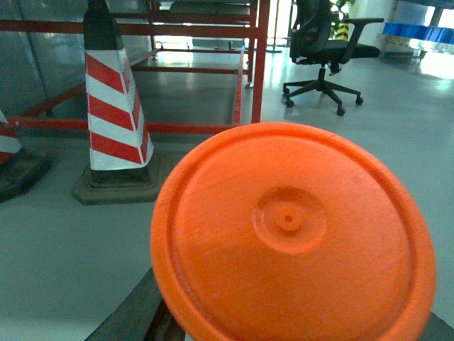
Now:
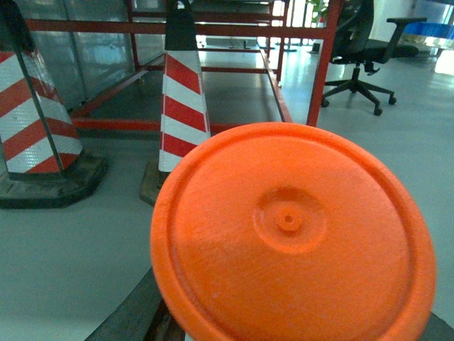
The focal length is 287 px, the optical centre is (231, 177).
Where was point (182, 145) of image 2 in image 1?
[111, 144]
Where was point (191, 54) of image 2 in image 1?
[111, 53]
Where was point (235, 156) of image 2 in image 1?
moved
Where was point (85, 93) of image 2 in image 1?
[46, 93]
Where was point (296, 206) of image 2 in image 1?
moved
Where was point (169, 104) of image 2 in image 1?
[94, 103]
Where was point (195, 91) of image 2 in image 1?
[118, 91]
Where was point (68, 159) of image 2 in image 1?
[2, 157]
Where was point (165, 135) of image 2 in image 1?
[92, 134]
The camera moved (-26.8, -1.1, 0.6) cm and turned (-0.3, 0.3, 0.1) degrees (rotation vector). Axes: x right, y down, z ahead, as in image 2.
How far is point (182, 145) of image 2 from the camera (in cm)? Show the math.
In image 1: (111, 144)
Lens distortion: small
Corrected for the turn = (111, 144) rotated by (0.3, -0.3, -0.1) degrees = (109, 143)
Disparity in x = 109 - 182 = -73 px
Pixels from centre = 109 - 231 = -122 px
Depth = (focal length * move right - pixels from centre * move ahead) / disparity = (287 * (-26.8) - (-122) * 0.6) / (-73) = (-7691.6 - (-73.2)) / (-73) = -7618.4 / (-73) = 104.4 cm
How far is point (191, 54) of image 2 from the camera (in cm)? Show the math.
In image 1: (111, 53)
Lens distortion: small
Corrected for the turn = (111, 53) rotated by (0.3, -0.3, -0.1) degrees = (109, 51)
Disparity in x = 109 - 191 = -82 px
Pixels from centre = 109 - 231 = -122 px
Depth = (focal length * move right - pixels from centre * move ahead) / disparity = (287 * (-26.8) - (-122) * 0.6) / (-82) = (-7691.6 - (-73.2)) / (-82) = -7618.4 / (-82) = 92.9 cm
